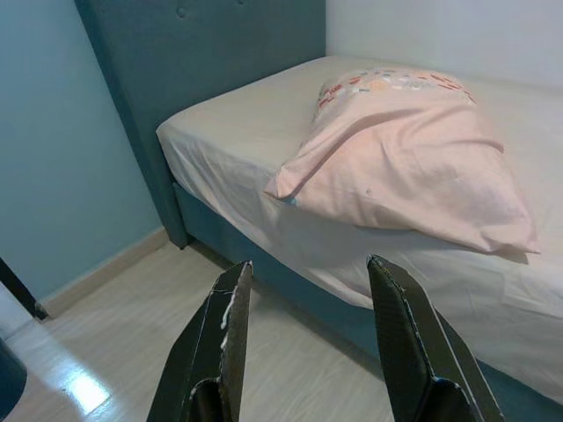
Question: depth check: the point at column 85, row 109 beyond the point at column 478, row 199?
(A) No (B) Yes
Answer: B

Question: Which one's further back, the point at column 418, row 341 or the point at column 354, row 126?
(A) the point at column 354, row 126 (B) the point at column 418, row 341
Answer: A

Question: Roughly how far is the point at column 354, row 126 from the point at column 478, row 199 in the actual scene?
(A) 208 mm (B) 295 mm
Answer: A

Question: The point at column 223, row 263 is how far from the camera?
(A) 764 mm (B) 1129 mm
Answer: B

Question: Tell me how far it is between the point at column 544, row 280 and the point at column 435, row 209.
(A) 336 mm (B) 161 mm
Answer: B

